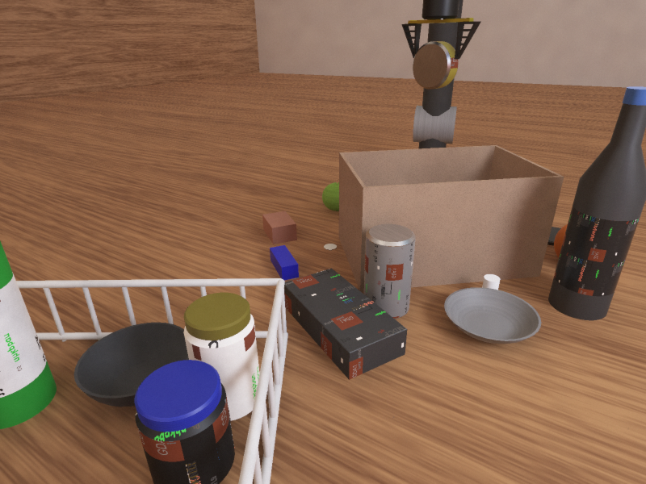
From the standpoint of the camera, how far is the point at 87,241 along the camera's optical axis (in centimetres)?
83.9

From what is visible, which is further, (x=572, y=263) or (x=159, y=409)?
(x=572, y=263)

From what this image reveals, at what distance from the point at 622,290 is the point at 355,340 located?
0.45 meters

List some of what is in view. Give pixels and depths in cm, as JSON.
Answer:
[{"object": "can", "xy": [389, 267], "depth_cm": 55.4}, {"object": "block", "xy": [279, 227], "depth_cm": 80.6}, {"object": "jar", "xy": [185, 424], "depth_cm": 33.2}, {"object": "bowl", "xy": [127, 360], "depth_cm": 51.3}]

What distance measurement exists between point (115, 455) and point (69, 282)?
22.4 cm

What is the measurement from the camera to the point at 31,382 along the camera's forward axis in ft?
1.45

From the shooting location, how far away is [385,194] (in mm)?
595

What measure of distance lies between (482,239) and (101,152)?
1.35 m

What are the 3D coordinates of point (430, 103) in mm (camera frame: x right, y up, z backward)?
(279, 359, -1098)

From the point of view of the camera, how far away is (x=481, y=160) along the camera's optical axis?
80.3 cm

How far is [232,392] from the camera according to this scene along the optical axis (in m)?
0.42

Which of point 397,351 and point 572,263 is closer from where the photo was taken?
point 397,351

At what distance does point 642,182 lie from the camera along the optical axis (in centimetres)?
50.8

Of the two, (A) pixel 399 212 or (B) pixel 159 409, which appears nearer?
(B) pixel 159 409

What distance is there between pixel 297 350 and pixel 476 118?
5.842ft

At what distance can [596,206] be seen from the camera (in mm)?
529

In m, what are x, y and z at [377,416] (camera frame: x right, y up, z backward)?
(0.057, -0.184, -0.446)

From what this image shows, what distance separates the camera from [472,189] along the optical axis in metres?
0.61
